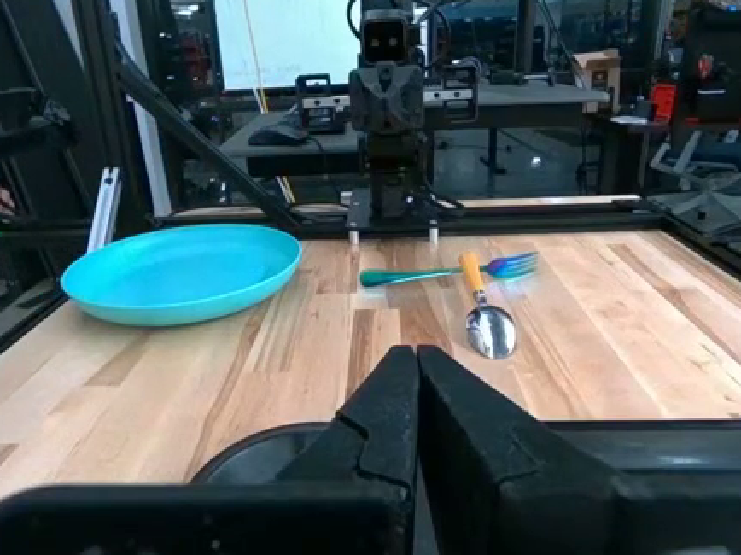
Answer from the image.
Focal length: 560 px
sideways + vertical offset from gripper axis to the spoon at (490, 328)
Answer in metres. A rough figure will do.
Go 0.10 metres right and 0.16 metres down.

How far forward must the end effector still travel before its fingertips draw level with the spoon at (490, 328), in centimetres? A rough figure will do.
I'd say 34 centimetres.

